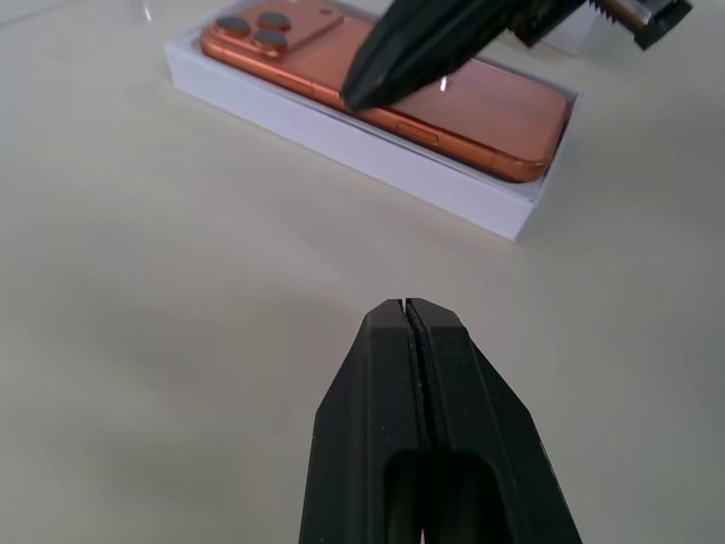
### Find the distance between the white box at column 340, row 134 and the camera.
7.4 in, roughly.

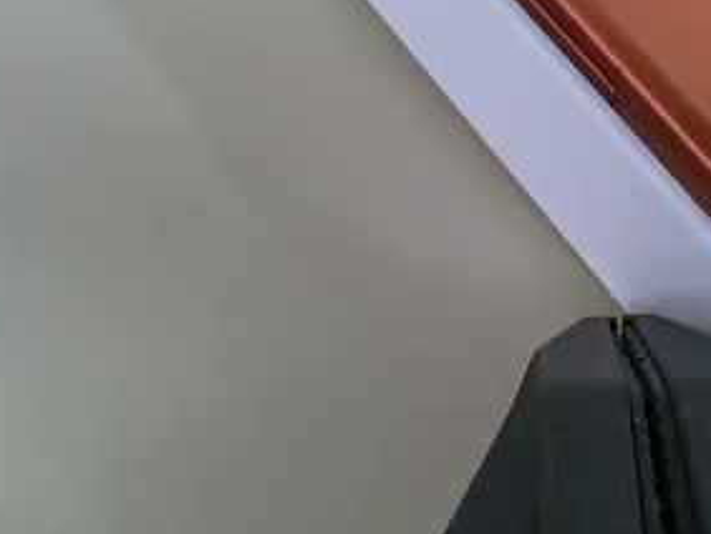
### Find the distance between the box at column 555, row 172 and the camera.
3.9 in, roughly.

